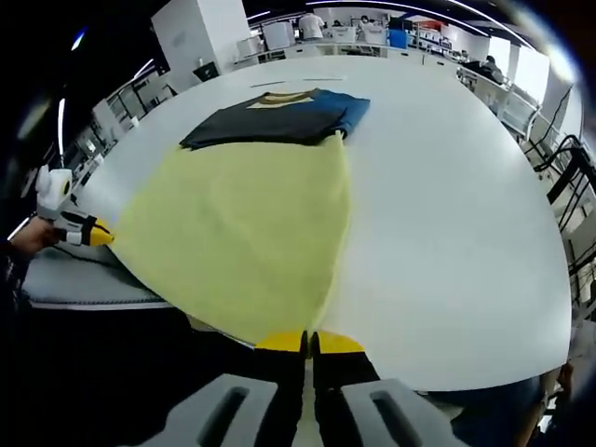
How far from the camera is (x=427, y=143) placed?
0.199 m

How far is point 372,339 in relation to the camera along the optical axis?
110 millimetres

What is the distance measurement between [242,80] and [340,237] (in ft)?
2.647

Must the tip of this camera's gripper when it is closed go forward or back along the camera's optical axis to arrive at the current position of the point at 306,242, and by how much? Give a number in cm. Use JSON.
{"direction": "forward", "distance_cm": 2.1}

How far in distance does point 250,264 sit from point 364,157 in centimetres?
15.9

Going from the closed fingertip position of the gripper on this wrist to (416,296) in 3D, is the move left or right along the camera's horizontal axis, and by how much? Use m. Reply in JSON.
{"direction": "right", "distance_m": 0.066}

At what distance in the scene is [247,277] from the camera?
0.463ft

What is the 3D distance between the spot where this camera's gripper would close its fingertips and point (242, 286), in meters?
0.064

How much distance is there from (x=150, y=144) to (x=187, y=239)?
0.516 m

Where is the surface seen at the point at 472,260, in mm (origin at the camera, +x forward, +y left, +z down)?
(121, -139, 18)

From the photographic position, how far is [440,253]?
13.0 centimetres

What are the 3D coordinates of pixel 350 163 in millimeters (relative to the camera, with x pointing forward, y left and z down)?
(193, -46, -80)

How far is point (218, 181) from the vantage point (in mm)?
207

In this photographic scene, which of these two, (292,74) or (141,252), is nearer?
(141,252)

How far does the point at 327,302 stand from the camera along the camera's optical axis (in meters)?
0.124

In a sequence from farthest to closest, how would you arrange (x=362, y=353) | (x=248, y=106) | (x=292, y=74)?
(x=292, y=74), (x=248, y=106), (x=362, y=353)

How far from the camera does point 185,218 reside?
0.186 m

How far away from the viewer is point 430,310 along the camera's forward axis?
11.1 cm

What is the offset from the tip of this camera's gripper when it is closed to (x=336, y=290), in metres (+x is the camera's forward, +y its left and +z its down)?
(0.001, -0.009, -0.021)

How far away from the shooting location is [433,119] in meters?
0.234

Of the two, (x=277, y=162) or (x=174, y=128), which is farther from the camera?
(x=174, y=128)

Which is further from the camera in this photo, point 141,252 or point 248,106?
point 248,106

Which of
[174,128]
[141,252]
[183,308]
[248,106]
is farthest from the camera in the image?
[174,128]

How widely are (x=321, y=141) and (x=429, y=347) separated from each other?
239 mm

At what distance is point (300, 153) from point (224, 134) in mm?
158

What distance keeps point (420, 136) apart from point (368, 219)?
0.171m

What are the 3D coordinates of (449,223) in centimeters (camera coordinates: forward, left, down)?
(14.1, -12.7, -1.3)
